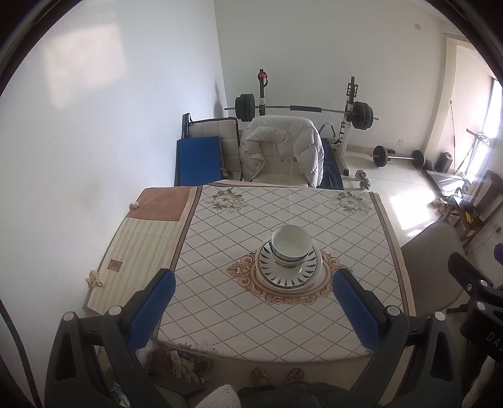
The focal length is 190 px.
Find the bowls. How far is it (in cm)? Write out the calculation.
Location: (290, 248)
Endpoints: (271, 235), (310, 251)
Size in pixels = √((310 - 271)² + (251 - 235)²) = 42 px
Real size ≈ 11.7 cm
Distance from the camera = focal length · real size / size in pixels = 190 · 11.7 / 42 = 52.9 cm
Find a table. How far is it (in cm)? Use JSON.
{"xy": [220, 314], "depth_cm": 51.0}
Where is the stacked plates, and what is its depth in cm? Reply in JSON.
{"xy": [289, 273], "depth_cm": 56.2}
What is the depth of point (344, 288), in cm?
9.8
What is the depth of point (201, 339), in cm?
45.5
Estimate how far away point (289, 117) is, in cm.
116.9
